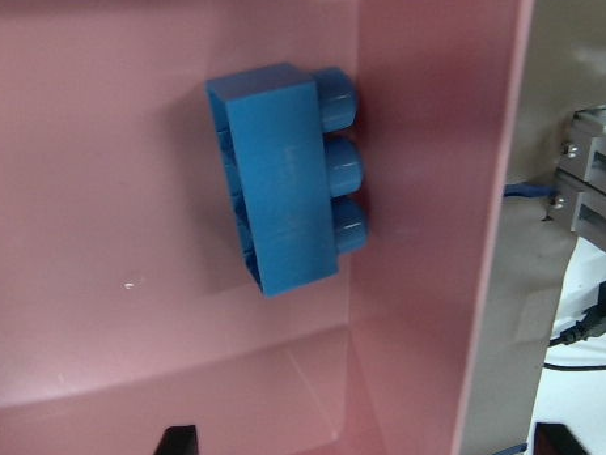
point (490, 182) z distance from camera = 20 centimeters
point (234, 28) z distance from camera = 25 centimeters
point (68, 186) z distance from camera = 26 centimeters
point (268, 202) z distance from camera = 26 centimeters
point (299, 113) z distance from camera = 24 centimeters
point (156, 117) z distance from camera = 25 centimeters
